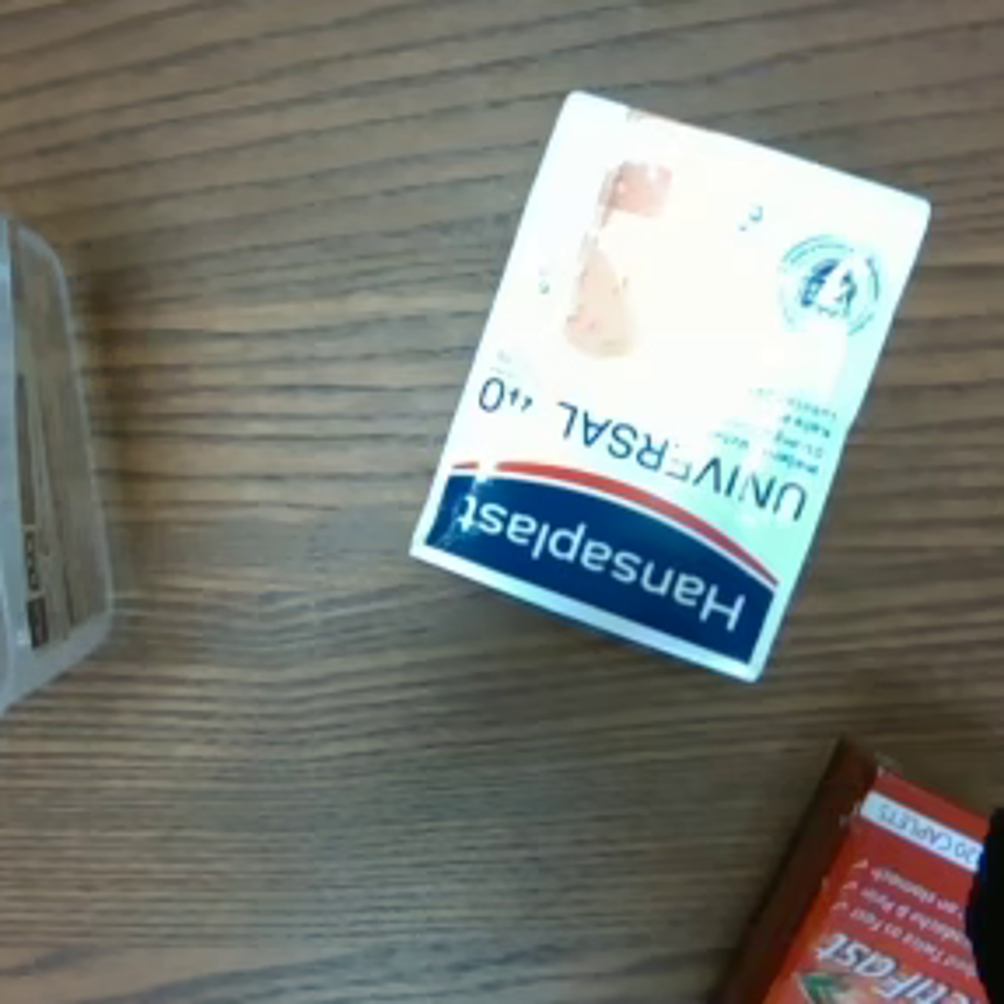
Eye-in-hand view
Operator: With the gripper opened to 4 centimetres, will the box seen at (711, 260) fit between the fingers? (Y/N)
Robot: N
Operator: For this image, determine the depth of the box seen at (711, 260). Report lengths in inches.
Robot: 9.4 inches from the camera.
